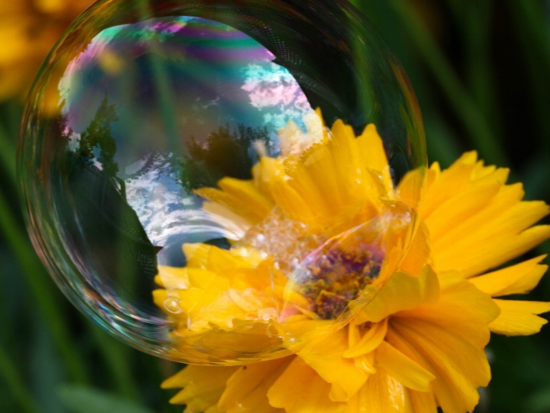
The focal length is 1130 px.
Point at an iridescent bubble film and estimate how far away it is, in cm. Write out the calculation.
Pixel: (221, 160)
Endpoints: (67, 293), (373, 29)
Apparent size = √((373 − 67)² + (293 − 29)²) = 404 px
Actual size ≈ 5.5 cm
Depth = focal length × actual size / apparent size = 1130 × 5.5 / 404 = 15.4 cm
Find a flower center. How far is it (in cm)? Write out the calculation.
Pixel: (340, 270)
Endpoints: (310, 301), (376, 233)
Apparent size = √((376 − 310)² + (301 − 233)²) = 95 px
Actual size ≈ 1.3 cm
Depth = focal length × actual size / apparent size = 1130 × 1.3 / 95 = 15.5 cm
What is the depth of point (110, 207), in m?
0.15
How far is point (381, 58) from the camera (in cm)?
15.5
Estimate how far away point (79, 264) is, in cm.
15.6
